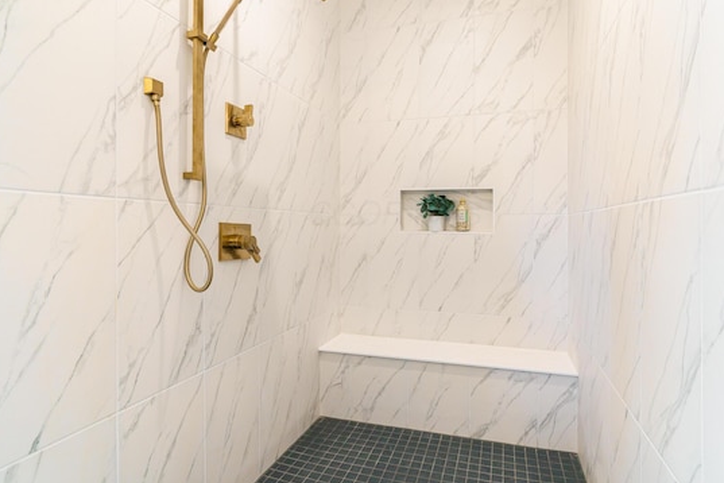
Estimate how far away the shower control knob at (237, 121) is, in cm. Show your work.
Edges: (244, 104), (244, 139)
Physical span ≈ 12.4 cm
Apparent span = 139 − 104 = 35 px
Focal length ≈ 420 px
Depth = focal length × physical span ÷ apparent span = 420 × 12.4 ÷ 35 = 148.8 cm
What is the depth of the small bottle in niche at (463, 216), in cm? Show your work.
Edges: (462, 198), (462, 231)
Physical span ≈ 18.7 cm
Apparent span = 231 − 198 = 33 px
Depth = focal length × physical span ÷ apparent span = 420 × 18.7 ÷ 33 = 238.0 cm
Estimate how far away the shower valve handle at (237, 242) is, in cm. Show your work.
Edges: (218, 249), (260, 249)
Physical span ≈ 15.0 cm
Apparent span = 260 − 218 = 42 px
Depth = focal length × physical span ÷ apparent span = 420 × 15.0 ÷ 42 = 150.0 cm
